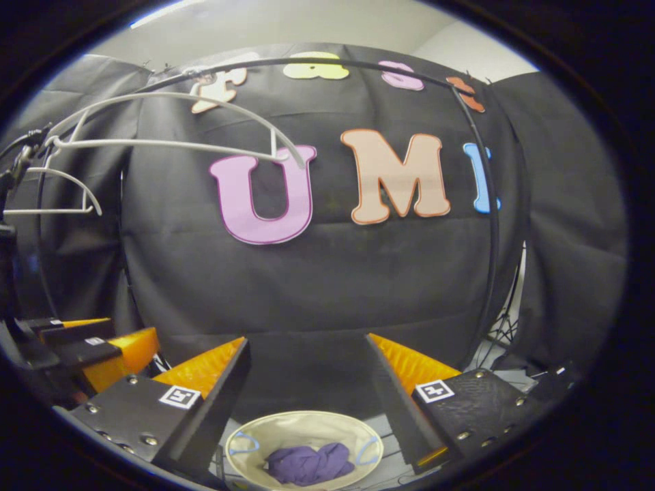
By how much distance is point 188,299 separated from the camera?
530 millimetres

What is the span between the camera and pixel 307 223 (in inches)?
21.97

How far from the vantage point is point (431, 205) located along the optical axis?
59.0 cm

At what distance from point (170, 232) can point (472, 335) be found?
1155 mm

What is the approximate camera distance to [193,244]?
522 mm

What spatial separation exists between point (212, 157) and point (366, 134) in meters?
0.44

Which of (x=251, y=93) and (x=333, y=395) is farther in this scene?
(x=333, y=395)

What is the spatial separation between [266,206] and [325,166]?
0.20 m

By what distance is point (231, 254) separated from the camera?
0.54 meters

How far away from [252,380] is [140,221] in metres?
0.70

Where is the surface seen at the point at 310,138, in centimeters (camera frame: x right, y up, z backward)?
(-4.0, 33.8, -53.6)

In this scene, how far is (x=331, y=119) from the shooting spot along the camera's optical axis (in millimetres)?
538

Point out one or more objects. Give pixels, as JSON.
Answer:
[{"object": "bare white hanger", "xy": [186, 130]}, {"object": "purple garment", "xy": [308, 464]}, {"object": "hamper", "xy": [301, 427]}, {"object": "cable", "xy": [3, 195]}, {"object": "floor", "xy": [503, 335]}, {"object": "curved black rail", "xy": [342, 63]}]

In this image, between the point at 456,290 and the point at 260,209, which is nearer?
the point at 260,209

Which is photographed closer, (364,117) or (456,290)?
(364,117)

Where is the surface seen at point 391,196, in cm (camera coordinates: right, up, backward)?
(17.6, 15.0, -56.4)

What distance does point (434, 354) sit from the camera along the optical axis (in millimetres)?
660

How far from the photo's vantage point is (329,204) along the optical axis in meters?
0.56
